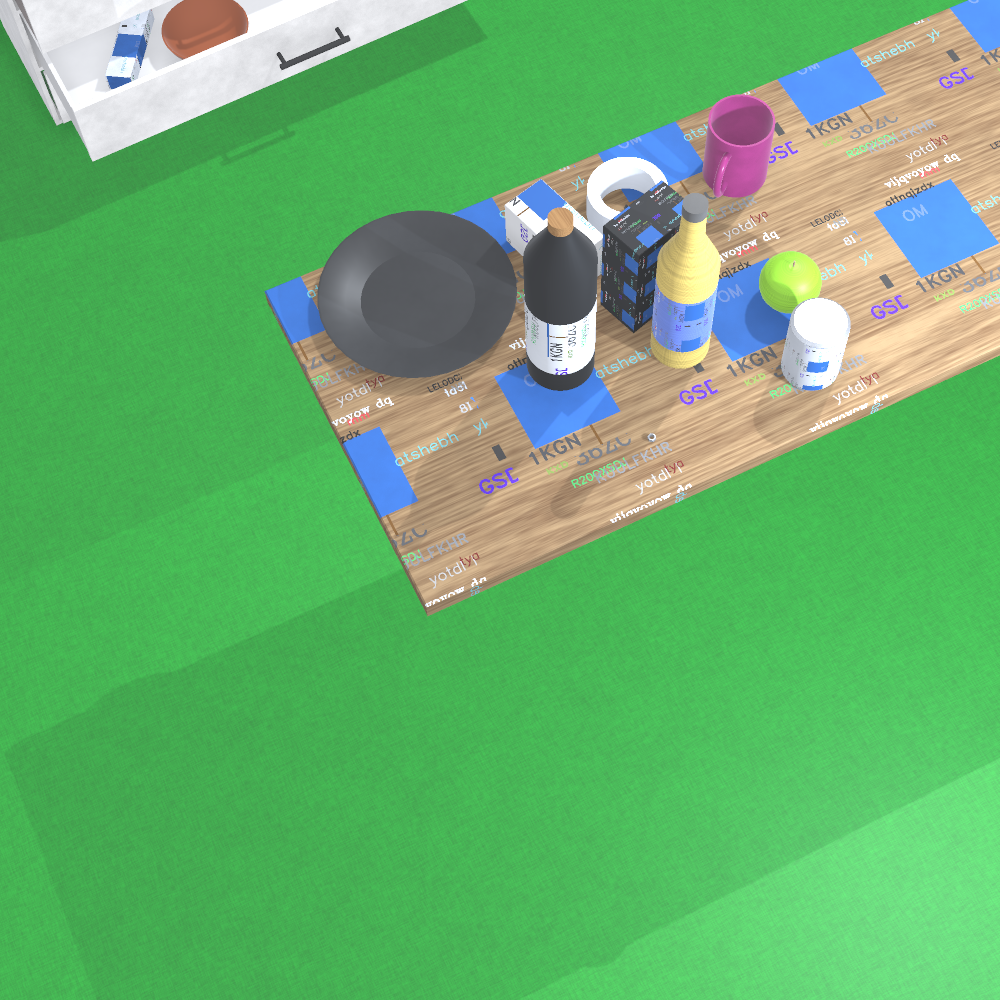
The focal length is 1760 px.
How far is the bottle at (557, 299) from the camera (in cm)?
210.2
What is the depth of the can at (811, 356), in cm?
230.3
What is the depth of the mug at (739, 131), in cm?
231.2
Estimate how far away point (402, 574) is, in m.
2.90
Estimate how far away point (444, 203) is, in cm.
323.6
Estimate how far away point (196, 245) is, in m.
3.21
